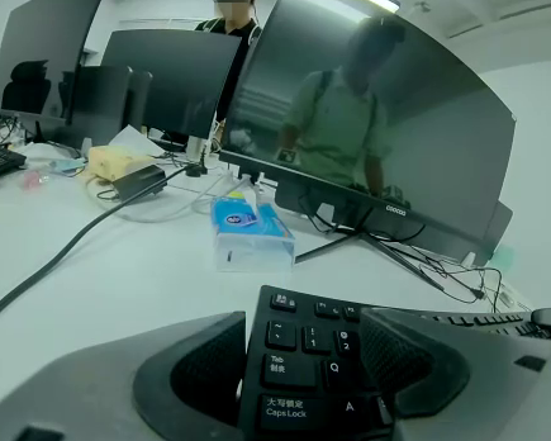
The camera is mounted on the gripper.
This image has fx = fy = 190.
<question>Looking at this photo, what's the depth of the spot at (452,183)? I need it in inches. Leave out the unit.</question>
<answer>10.8</answer>
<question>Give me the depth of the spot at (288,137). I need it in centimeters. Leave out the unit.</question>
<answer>26.2</answer>
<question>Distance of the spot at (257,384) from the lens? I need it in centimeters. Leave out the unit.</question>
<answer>7.0</answer>
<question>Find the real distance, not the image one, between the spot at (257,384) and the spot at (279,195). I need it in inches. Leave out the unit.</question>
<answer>14.8</answer>
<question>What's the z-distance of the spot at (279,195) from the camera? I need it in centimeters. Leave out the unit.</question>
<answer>42.2</answer>
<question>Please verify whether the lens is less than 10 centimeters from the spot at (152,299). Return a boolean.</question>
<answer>False</answer>
